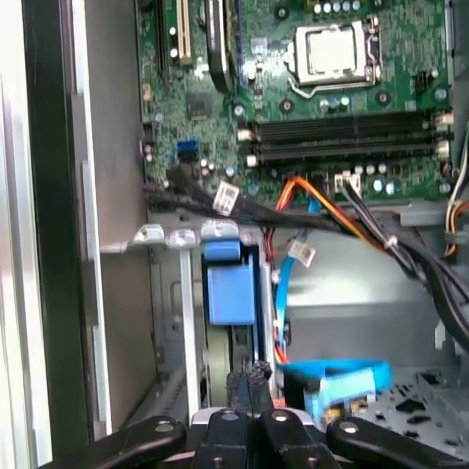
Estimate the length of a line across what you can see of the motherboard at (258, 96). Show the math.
Actual span ≈ 24.3 cm
Edge pixels: (141, 96), (449, 96)
Span in the image = 449 - 141 = 308 px
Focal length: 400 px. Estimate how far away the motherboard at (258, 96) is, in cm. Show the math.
Distance = focal length · actual span / span in the image = 400 · 24.3 / 308 = 31.6 cm
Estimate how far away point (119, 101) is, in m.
0.286
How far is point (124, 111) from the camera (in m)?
0.294
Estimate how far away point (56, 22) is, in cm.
17.3
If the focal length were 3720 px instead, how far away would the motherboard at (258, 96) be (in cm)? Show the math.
Distance = focal length · actual span / span in the image = 3720 · 24.3 / 308 = 293.5 cm
